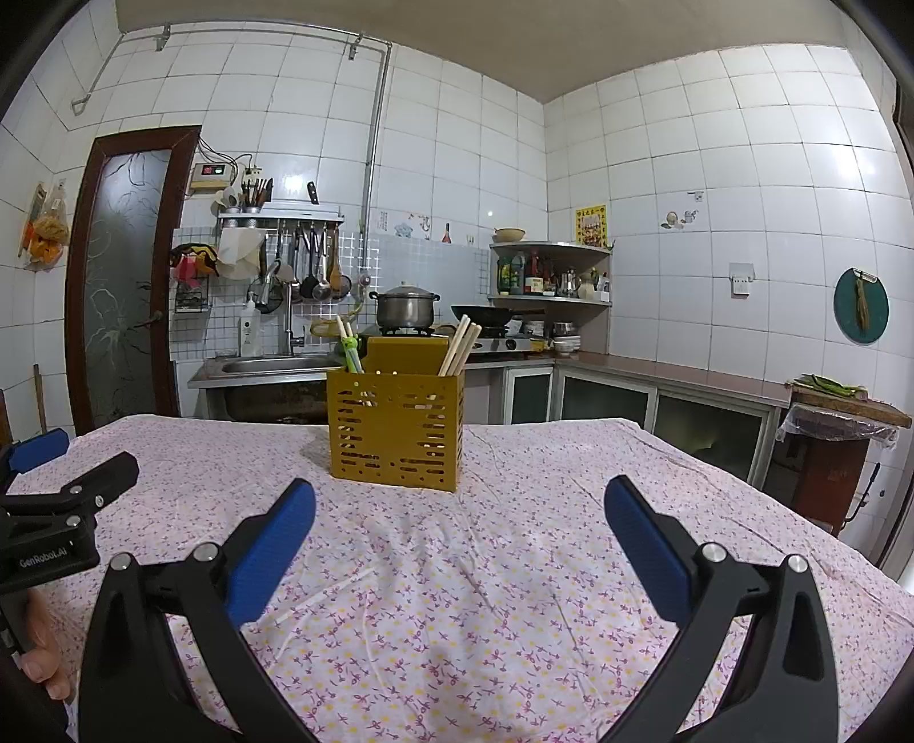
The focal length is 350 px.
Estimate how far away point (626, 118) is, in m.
1.61
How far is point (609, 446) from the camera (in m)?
0.51
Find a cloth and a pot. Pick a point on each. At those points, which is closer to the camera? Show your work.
Cloth: at (490, 610), depth ≈ 20.0 cm
Pot: at (407, 305), depth ≈ 139.3 cm
Comparison: 20.0 < 139.3
Answer: cloth
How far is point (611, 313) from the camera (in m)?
1.97
